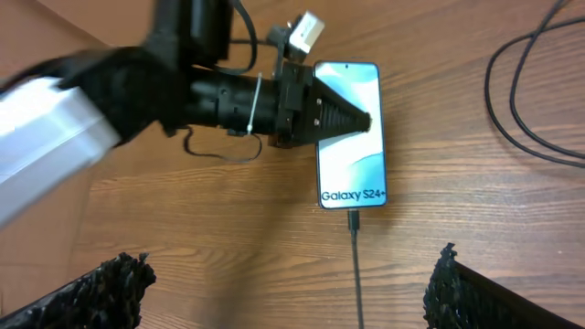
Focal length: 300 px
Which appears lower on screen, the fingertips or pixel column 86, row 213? The fingertips
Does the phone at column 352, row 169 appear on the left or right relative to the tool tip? Right
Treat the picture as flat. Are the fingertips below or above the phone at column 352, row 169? Below
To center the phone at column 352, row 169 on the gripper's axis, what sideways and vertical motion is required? 6.5cm to the right, 6.5cm down
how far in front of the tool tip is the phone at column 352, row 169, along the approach 21.2cm
